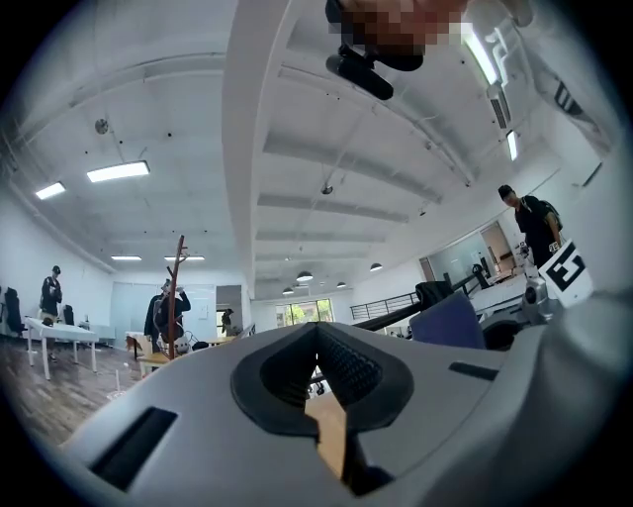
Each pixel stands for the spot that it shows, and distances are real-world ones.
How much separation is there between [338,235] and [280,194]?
2683 mm

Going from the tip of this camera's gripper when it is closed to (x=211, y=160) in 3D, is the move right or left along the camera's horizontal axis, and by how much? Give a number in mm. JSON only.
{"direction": "left", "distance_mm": 1859}

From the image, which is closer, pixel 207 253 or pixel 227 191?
pixel 227 191

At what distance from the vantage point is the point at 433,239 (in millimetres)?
4956

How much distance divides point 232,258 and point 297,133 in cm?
453.3

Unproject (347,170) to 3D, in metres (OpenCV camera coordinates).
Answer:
(0.633, -1.619, 2.749)

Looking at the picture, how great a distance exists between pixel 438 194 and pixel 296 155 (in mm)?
4619

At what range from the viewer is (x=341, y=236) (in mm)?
5332

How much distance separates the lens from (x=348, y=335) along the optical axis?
8.7 cm

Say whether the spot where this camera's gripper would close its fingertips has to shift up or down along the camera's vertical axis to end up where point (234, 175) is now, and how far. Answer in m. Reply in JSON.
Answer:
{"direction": "up", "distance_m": 0.637}

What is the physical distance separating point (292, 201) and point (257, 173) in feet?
3.69

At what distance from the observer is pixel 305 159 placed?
2.38 metres

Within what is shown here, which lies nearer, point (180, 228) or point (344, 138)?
point (344, 138)

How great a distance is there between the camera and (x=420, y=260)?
575.0 cm

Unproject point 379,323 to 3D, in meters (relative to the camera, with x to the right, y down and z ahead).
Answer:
(0.433, 0.492, 0.923)

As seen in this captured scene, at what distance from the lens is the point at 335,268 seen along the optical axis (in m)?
6.50

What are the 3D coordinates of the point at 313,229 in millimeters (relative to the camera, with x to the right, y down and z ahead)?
(-94, -708, 4684)

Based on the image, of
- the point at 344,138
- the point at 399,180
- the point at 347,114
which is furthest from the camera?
the point at 399,180

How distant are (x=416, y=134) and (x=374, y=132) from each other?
878mm

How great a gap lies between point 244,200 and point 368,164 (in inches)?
105.43

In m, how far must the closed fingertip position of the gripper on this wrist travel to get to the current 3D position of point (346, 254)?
6.54

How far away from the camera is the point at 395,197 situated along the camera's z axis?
155.53 inches

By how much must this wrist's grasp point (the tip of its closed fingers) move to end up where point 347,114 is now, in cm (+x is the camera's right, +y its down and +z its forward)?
(47.8, -216.2, 168.2)

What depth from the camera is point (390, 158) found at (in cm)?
265.2

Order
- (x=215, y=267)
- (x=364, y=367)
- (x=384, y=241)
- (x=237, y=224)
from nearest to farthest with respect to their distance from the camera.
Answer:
(x=364, y=367), (x=237, y=224), (x=215, y=267), (x=384, y=241)

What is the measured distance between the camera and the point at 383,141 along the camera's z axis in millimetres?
2263

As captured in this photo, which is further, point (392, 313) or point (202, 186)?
point (202, 186)
